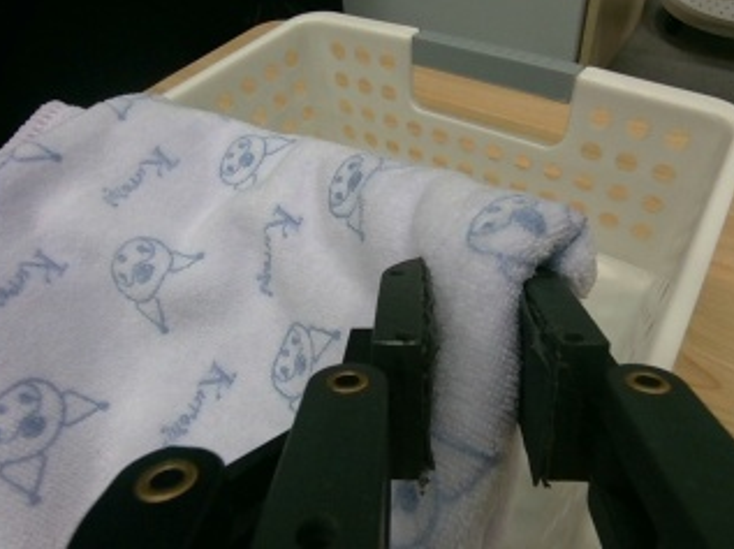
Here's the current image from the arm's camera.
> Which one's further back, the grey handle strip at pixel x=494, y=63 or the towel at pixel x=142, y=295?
The grey handle strip, it's more distant.
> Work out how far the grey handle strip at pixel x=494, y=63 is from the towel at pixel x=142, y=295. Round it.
I get 16 centimetres.
